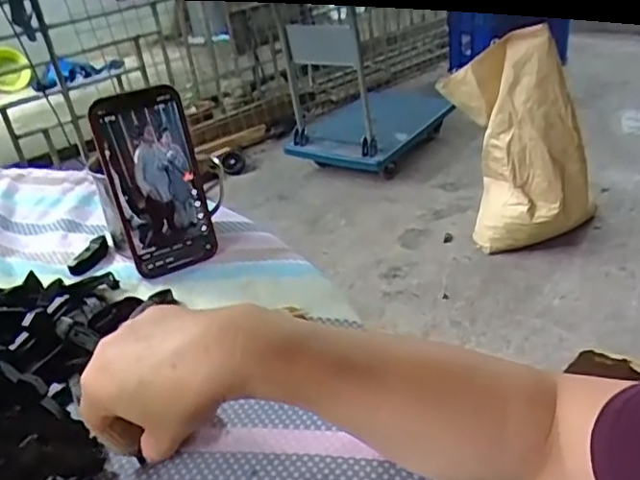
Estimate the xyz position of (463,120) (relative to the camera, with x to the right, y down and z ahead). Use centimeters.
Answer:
(52.4, -43.6, 215.5)

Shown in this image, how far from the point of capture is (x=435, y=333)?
1.677 m

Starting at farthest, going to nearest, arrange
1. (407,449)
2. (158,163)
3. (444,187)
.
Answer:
(444,187) > (158,163) > (407,449)

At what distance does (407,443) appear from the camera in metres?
0.319

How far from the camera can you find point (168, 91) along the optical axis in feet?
1.632

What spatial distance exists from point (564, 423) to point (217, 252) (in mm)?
342

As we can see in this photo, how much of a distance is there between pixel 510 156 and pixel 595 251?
0.513 m

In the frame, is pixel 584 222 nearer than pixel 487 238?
No

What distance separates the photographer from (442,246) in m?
2.003

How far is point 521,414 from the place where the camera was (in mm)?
325

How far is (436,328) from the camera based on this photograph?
1679mm

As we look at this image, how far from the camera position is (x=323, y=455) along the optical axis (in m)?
0.350

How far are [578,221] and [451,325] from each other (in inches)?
30.30

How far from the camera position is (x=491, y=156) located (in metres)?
1.864

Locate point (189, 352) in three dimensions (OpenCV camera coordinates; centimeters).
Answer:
(-6.3, 5.4, 28.5)

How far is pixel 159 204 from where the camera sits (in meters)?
0.523

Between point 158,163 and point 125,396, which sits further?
point 158,163

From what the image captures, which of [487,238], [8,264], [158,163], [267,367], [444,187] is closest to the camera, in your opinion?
[267,367]

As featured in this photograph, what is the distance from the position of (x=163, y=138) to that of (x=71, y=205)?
0.666 ft

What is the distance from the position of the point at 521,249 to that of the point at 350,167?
2.515ft

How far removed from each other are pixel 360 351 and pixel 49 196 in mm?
521

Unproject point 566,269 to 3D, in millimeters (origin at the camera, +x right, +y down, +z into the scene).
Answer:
(780, 93, 1871)

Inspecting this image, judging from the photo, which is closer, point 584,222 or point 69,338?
point 69,338
